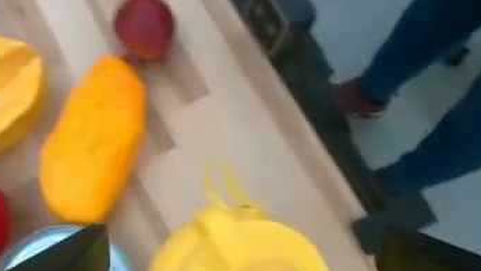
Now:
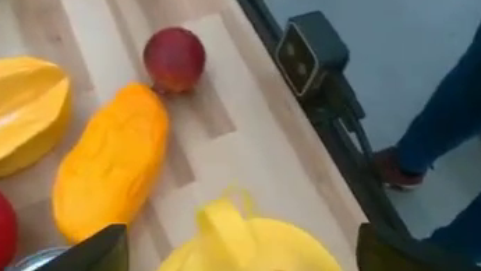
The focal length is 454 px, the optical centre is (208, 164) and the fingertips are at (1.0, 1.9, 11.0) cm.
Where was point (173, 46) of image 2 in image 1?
[143, 16]
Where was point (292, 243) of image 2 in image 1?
[282, 247]
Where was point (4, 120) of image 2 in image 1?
out of view
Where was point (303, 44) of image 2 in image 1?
[271, 5]
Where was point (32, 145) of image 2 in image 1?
[13, 129]
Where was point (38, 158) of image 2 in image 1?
[20, 138]
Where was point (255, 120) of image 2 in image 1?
[229, 82]
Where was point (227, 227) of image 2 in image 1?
[219, 231]
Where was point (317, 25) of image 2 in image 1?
out of view
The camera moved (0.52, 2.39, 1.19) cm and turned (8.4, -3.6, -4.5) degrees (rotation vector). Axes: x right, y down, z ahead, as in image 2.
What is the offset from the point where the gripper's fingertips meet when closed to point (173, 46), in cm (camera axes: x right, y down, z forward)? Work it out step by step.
In image 1: (143, 16)
Lens distortion: small
Corrected for the turn = (143, 16) rotated by (-8.4, 3.6, 4.5) degrees = (182, 84)
Disparity in y = 84 - 46 = 38 px
Pixels from centre = 84 - 164 = -80 px
Depth = (focal length × move down - pixels from centre × move ahead) / disparity = (454 × 2.39 - (-80) × 1.19) / 38 = (1085.06 - (-95.2)) / 38 = 1180.26 / 38 = 31.1 cm
Right of the camera = (x - centre x) × depth / focal length = (173 - 208) × 31.1 / 454 = -2.4 cm
Down from the camera = (y - centre y) × depth / focal length = (46 - 164) × 31.1 / 454 = -8.1 cm
From the fingertips = (right, down, depth) - fingertips = (-2.4, -8.1, 31.1) - (1.0, 1.9, 11.0) = (-3.4, -10.0, 20.1) cm
If I closed now, would that point be between the fingertips? no
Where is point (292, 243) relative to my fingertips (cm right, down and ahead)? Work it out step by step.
In image 1: (282, 247)
Lens distortion: small
Corrected for the turn = (282, 247) rotated by (-8.4, 3.6, 4.5) degrees = (305, 327)
Disparity in y = 327 - 243 = 84 px
Pixels from centre = 327 - 164 = 163 px
Depth = (focal length × move down - pixels from centre × move ahead) / disparity = (454 × 2.39 - 163 × 1.19) / 84 = (1085.06 - 193.97) / 84 = 891.09 / 84 = 10.6 cm
Right of the camera = (x - centre x) × depth / focal length = (292 - 208) × 10.6 / 454 = 2.0 cm
Down from the camera = (y - centre y) × depth / focal length = (243 - 164) × 10.6 / 454 = 1.8 cm
From the fingertips = (right, down, depth) - fingertips = (2.0, 1.8, 10.6) - (1.0, 1.9, 11.0) = (1.0, -0.1, -0.4) cm
If I closed now, would that point be between the fingertips? yes
